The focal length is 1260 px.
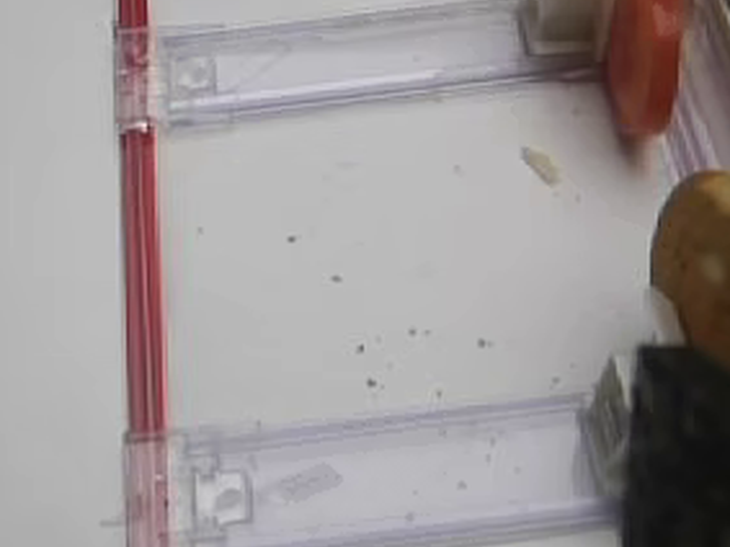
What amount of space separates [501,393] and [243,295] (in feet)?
0.256

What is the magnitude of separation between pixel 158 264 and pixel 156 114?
5.4cm

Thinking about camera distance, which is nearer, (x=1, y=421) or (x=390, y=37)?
(x=1, y=421)

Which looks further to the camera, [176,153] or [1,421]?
[176,153]

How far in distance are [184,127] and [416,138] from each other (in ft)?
0.240

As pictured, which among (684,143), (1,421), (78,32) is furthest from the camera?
(78,32)

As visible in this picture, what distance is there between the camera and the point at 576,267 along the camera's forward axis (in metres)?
0.369

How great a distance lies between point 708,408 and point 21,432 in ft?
0.899

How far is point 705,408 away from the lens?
0.104 meters

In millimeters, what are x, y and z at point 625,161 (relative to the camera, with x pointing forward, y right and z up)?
(386, 78, 34)

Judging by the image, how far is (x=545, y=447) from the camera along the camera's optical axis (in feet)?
1.131

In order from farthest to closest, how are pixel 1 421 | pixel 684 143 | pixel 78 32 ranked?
pixel 78 32
pixel 684 143
pixel 1 421

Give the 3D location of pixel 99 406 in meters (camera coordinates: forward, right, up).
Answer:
(0.351, -0.074, -0.037)

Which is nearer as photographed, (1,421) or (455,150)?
(1,421)

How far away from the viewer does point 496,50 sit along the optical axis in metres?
0.406

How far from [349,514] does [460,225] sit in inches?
3.61

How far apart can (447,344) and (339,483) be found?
0.050 metres

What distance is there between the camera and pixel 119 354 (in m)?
0.358

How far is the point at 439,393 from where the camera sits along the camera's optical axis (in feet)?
1.154

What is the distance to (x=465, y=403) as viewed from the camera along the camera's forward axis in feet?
1.150

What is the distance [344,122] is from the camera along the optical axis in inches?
15.52

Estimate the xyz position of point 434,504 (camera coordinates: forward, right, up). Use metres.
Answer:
(0.338, 0.018, -0.059)

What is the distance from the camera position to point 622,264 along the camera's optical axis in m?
0.369
